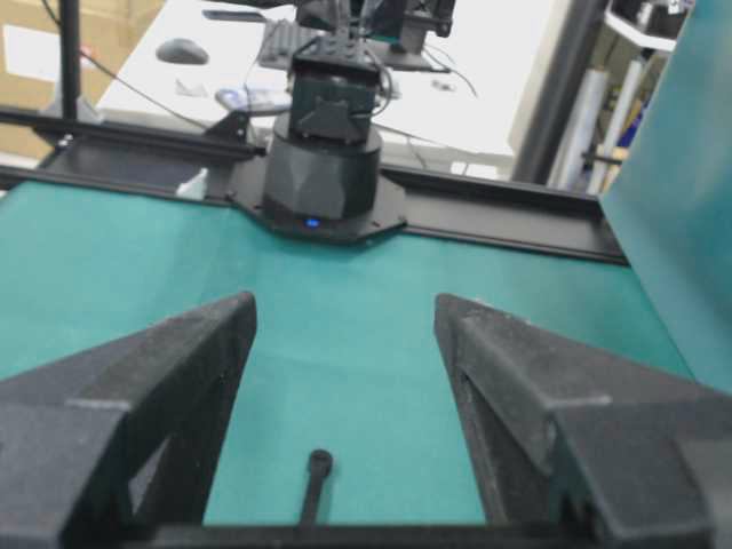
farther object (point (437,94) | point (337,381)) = point (437,94)
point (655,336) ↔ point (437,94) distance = 36 inches
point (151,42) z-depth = 57 inches
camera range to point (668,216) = 32 inches
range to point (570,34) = 122 inches
